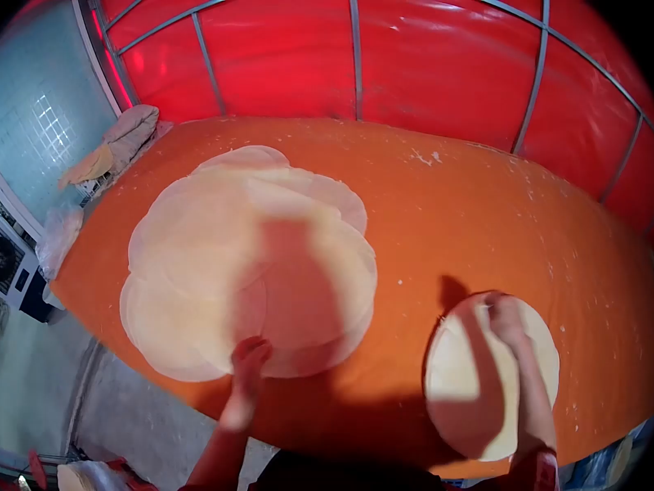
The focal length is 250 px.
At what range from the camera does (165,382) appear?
42.3 cm

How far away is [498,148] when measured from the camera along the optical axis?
1.032 meters

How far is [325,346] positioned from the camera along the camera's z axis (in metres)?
0.489

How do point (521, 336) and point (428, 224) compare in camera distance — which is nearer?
point (521, 336)

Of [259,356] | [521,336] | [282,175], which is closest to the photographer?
[521,336]

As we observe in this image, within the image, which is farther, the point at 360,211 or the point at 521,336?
the point at 360,211

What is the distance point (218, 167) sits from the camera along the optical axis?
88.0 centimetres

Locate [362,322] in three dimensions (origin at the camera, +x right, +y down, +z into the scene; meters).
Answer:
(0.079, 0.165, 0.524)

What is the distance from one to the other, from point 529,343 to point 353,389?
0.338 m

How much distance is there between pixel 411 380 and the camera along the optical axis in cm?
44.1

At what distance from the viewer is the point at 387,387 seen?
0.432 m

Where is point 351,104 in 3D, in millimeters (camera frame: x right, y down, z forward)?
(124, -665, 1046)

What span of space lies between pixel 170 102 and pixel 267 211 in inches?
52.02

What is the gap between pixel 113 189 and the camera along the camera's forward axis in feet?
3.221

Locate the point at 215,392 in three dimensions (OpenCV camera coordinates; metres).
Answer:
(-0.231, 0.306, 0.422)

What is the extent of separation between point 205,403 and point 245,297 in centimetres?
26.9

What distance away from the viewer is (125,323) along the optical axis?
1.686 ft

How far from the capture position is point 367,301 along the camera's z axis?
0.554 m

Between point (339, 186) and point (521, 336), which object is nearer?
point (521, 336)

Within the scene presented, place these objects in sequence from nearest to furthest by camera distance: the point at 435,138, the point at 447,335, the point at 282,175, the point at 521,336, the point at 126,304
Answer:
the point at 521,336, the point at 447,335, the point at 126,304, the point at 282,175, the point at 435,138

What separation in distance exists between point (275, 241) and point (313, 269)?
134 millimetres

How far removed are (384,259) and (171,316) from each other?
55.5cm

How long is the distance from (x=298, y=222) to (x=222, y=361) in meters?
0.412
